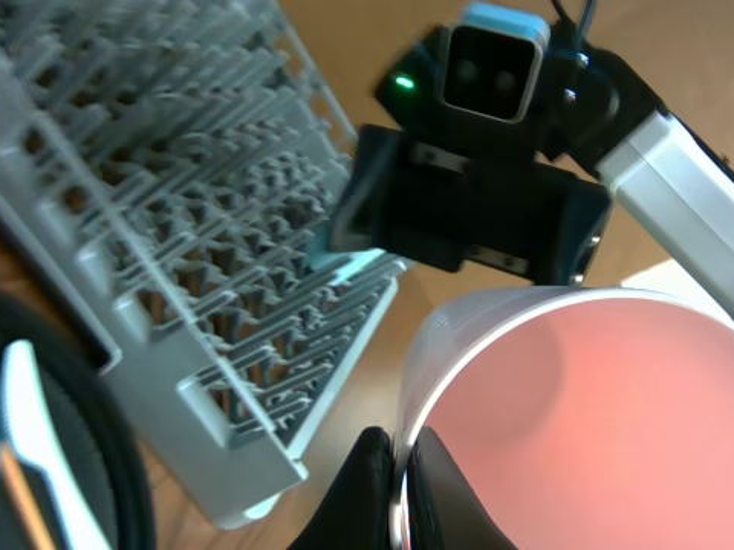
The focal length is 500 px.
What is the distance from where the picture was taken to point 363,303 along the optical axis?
0.70 m

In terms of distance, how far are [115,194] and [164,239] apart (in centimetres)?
9.3

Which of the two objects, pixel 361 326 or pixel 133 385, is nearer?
pixel 133 385

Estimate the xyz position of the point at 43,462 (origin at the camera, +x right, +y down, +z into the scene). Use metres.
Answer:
(-0.200, 0.116, 0.319)

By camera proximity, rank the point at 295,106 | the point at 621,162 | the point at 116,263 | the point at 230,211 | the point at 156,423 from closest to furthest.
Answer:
the point at 621,162
the point at 116,263
the point at 156,423
the point at 230,211
the point at 295,106

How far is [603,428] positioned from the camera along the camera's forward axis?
0.13 m

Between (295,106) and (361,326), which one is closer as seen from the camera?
(361,326)

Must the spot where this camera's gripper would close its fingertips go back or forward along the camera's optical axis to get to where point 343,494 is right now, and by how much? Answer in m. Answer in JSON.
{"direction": "back", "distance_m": 0.029}

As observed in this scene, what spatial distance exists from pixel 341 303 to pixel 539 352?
0.55 metres

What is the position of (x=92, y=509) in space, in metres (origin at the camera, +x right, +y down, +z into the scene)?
(-0.177, 0.152, 0.331)

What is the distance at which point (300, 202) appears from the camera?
690 mm

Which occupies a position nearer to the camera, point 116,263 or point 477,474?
point 477,474

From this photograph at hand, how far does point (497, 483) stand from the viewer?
0.13 metres

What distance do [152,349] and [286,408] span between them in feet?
0.41

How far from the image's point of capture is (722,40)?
0.71 metres

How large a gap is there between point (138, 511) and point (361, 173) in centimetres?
28.3

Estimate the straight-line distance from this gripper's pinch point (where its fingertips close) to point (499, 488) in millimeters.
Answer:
54

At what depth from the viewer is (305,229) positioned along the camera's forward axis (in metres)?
0.65

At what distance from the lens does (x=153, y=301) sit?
0.36 meters

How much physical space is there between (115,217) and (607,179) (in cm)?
30.9

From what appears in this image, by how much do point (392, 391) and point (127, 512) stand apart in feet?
1.41

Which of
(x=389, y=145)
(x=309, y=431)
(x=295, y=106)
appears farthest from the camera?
(x=295, y=106)

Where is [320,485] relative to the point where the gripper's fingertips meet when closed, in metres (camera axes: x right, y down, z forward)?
(-0.053, 0.184, 0.423)

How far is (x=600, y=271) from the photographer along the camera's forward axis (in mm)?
882

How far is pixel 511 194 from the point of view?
0.816 ft

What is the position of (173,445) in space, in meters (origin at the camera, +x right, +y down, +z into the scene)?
(-0.143, 0.127, 0.378)

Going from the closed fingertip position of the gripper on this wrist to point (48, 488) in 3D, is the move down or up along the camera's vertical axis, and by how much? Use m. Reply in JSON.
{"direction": "down", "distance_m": 0.097}
